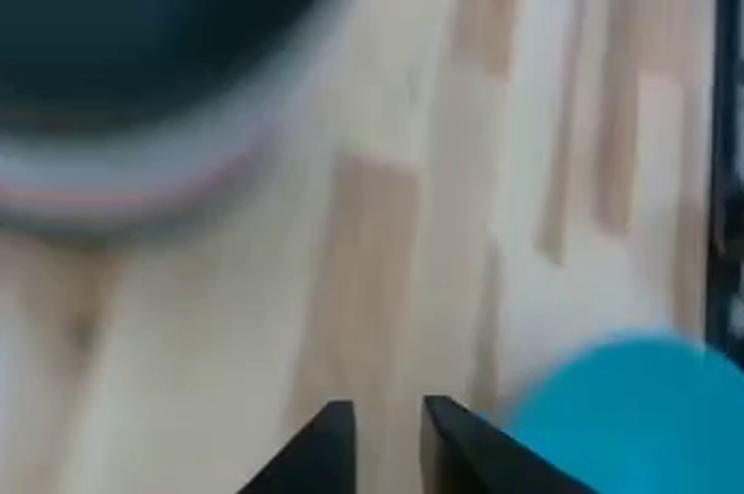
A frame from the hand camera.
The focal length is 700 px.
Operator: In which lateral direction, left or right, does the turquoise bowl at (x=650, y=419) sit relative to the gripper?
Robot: Right
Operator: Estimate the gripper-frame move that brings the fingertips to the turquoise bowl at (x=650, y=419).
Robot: 15.3 centimeters right; 11.5 centimeters down; 21.0 centimeters forward
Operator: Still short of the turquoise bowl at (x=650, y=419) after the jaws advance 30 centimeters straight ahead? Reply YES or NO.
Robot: NO
